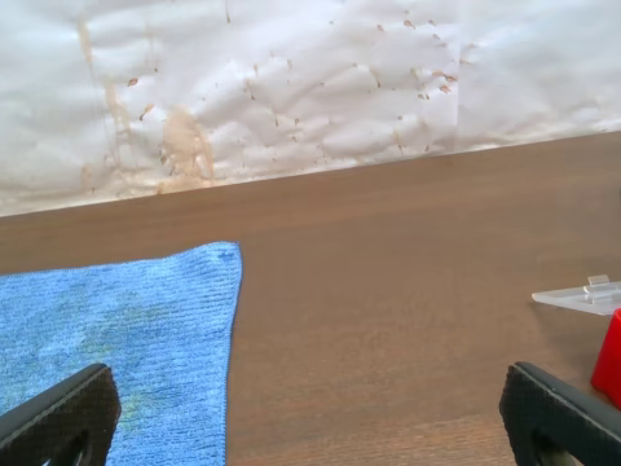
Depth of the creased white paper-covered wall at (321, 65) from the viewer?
I'd estimate 55.8 centimetres.

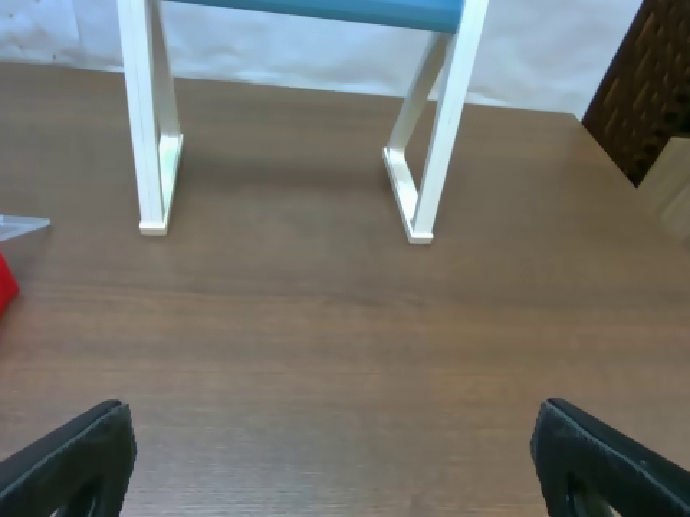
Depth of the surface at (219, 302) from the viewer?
I'd estimate 43.2 centimetres.

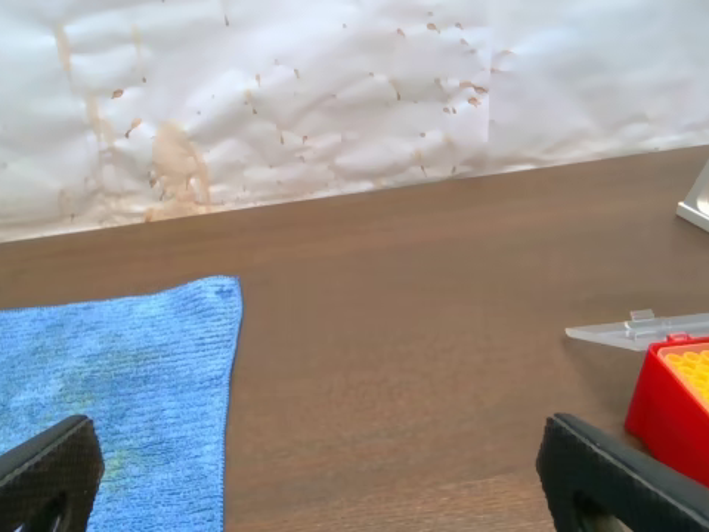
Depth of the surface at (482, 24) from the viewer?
I'd estimate 56.2 centimetres.

